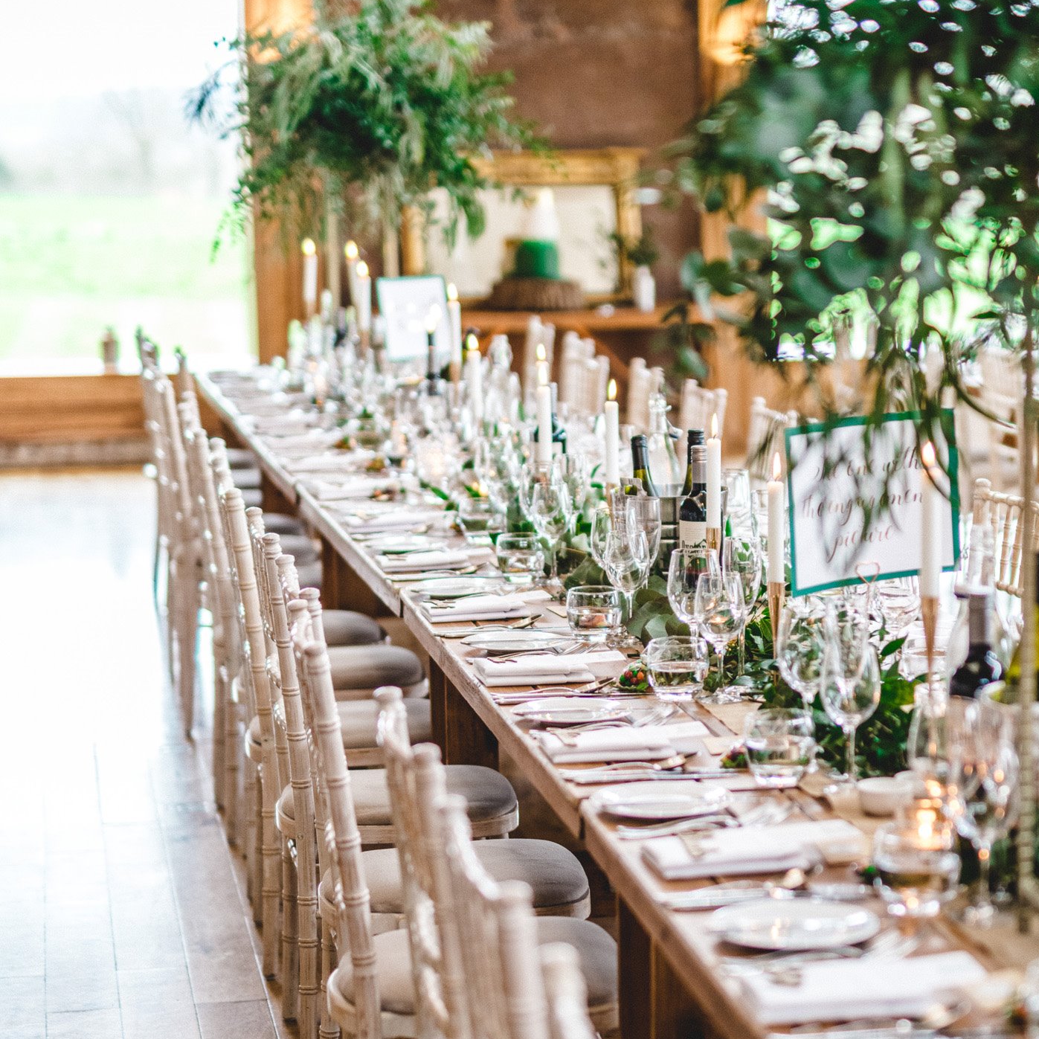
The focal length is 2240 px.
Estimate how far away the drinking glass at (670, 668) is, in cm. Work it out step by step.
Endpoints: (674, 635), (674, 700)
Actual size ≈ 10.6 cm
Size in pixels = 700 − 635 = 65 px
Depth = focal length × actual size / size in pixels = 2240 × 10.6 / 65 = 365.3 cm
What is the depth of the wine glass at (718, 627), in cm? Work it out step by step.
Endpoints: (698, 579), (723, 683)
Actual size ≈ 17.2 cm
Size in pixels = √((723 − 698)² + (683 − 579)²) = 107 px
Depth = focal length × actual size / size in pixels = 2240 × 17.2 / 107 = 360.1 cm
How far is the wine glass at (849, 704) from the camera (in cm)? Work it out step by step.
Endpoints: (857, 612), (847, 775)
Actual size ≈ 21.3 cm
Size in pixels = √((857 − 847)² + (775 − 612)²) = 163 px
Depth = focal length × actual size / size in pixels = 2240 × 21.3 / 163 = 292.7 cm
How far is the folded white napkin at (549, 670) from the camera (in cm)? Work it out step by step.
Endpoints: (474, 674), (628, 666)
Actual size ≈ 26.0 cm
Size in pixels = √((628 − 474)² + (674 − 666)²) = 154 px
Depth = focal length × actual size / size in pixels = 2240 × 26.0 / 154 = 378.2 cm
